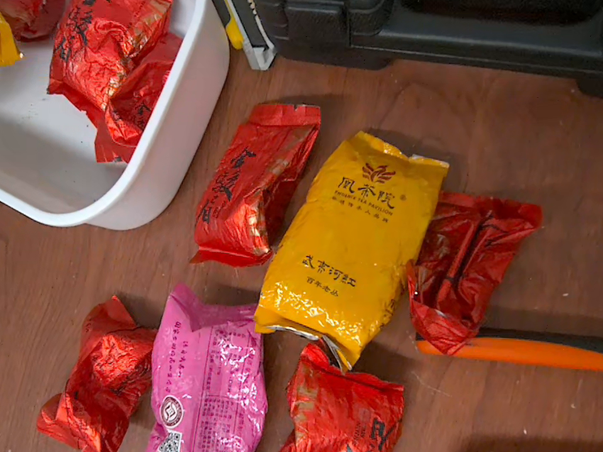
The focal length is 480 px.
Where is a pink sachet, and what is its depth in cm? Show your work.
Location: (209, 400)
Edge pixels: (154, 409), (262, 429)
Apparent size = sqrt((262 - 154)^2 + (429 - 409)^2) = 110 px
Real size ≈ 5.6 cm
Distance from the camera = focal length * real size / apparent size = 480 * 5.6 / 110 = 24.4 cm
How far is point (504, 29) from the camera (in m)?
0.209
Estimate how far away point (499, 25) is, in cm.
21.0
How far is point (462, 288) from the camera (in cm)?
21.1
